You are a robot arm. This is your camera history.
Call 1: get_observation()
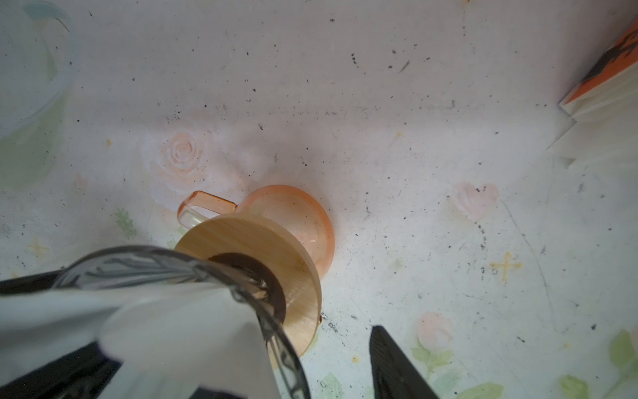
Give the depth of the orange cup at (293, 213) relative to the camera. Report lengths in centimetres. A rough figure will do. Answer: 22
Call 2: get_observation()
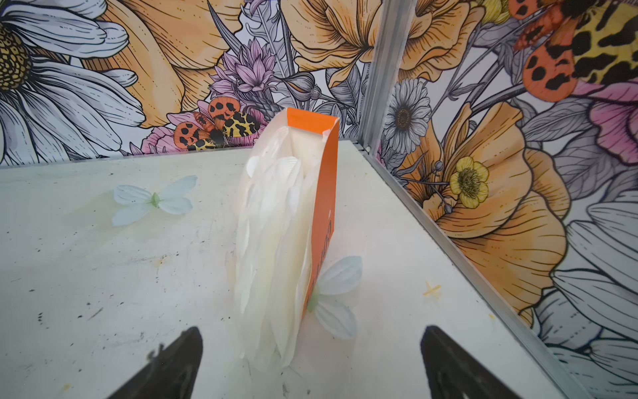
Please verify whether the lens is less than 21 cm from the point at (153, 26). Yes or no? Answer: No.
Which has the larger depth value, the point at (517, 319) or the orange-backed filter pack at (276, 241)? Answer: point at (517, 319)
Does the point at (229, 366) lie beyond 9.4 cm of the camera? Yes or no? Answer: Yes.
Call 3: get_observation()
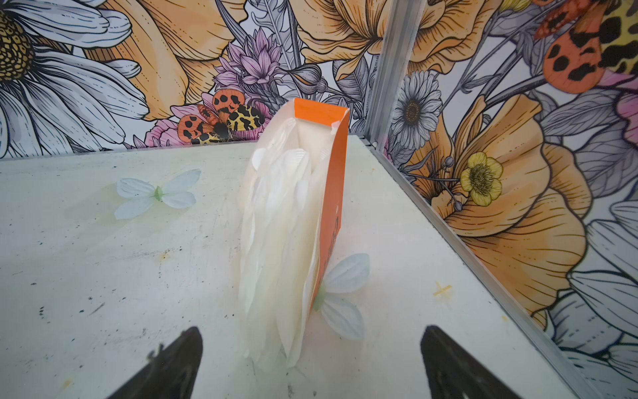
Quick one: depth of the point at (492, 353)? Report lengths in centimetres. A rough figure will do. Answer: 18
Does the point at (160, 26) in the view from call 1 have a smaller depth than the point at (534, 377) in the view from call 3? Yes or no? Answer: No.
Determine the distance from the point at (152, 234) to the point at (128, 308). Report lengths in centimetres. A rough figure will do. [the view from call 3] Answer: 8
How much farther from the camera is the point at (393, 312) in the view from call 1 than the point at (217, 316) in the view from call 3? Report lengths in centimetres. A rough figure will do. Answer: 4
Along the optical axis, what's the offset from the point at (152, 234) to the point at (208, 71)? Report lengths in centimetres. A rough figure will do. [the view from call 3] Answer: 11
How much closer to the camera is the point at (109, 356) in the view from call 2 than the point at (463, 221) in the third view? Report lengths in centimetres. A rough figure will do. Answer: 16
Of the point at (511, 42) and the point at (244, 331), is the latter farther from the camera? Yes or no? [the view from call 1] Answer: No.
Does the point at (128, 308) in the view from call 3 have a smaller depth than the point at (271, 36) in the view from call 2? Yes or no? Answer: Yes.
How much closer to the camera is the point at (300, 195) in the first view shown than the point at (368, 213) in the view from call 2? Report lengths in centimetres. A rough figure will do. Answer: 8
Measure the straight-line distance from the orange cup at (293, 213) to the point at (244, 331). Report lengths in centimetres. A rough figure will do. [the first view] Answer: 14
